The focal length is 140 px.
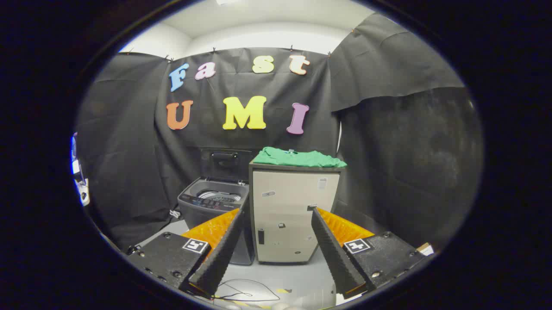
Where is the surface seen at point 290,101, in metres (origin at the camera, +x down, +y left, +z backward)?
(-0.520, -0.091, -1.071)

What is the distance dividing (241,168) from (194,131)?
1.918 feet

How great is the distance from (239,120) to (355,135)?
911mm

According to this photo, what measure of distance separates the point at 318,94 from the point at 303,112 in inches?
9.79

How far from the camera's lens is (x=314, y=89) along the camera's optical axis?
105.3cm

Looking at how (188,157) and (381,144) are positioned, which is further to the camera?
(188,157)

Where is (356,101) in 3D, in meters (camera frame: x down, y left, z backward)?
(-0.429, -0.524, -0.775)

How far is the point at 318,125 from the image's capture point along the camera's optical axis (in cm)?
110.9

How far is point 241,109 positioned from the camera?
1.048m

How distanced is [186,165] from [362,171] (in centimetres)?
149.8

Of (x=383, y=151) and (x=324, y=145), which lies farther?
(x=324, y=145)

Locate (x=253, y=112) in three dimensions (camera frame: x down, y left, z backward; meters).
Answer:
(-0.411, 0.211, -1.060)

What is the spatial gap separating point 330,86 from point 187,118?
4.424 ft

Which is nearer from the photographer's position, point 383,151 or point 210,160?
point 383,151

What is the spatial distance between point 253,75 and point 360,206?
1.478 meters

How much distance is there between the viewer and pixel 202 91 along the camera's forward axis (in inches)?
38.60

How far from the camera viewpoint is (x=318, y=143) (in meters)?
1.131

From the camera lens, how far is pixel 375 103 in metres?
0.642

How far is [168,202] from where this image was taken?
3.431ft

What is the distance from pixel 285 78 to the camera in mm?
1011

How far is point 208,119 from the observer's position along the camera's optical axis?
1.048m
